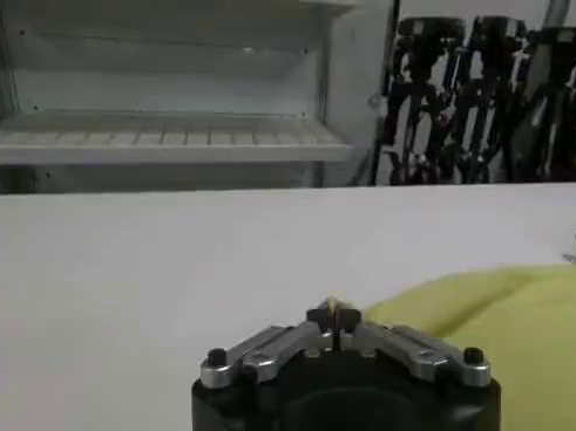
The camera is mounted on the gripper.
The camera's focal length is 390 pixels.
Of point (107, 387) and point (397, 239), the camera is farther from point (397, 239).
The camera sees point (250, 105) at a depth of 127 cm.
Of point (173, 294) and point (113, 29), the camera is closer to point (173, 294).
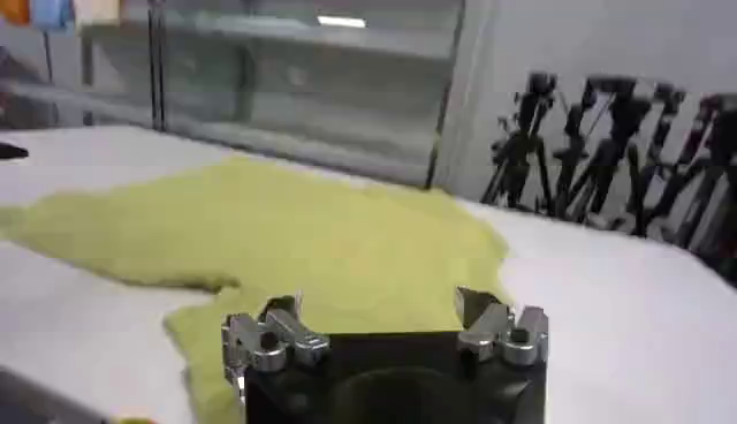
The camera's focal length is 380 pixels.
The camera sees point (684, 61) at a depth of 113 cm.
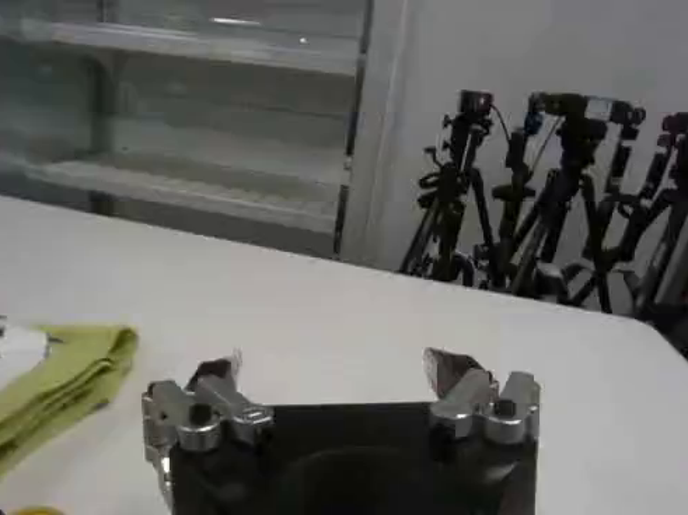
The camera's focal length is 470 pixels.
The camera sees point (373, 314) at a depth of 53 cm.
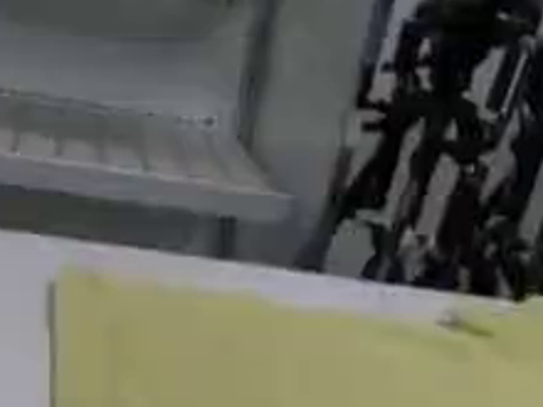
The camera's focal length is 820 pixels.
The camera sees point (425, 196) at a depth of 124 cm.
